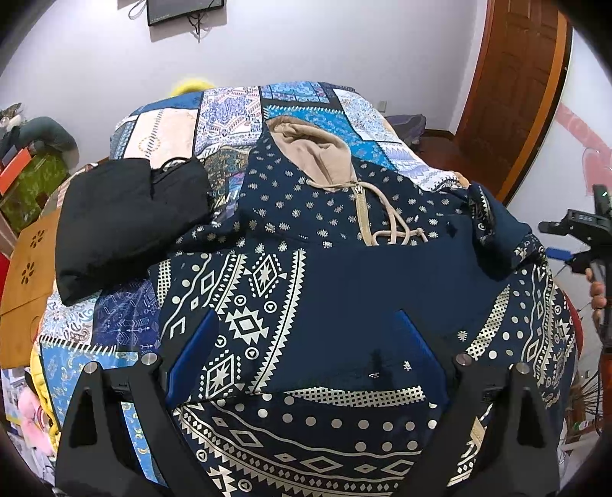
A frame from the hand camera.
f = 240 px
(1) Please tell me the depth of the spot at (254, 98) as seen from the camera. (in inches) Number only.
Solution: 20
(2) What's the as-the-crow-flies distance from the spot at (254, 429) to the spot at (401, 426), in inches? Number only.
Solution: 4
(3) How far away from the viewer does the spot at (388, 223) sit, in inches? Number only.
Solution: 11
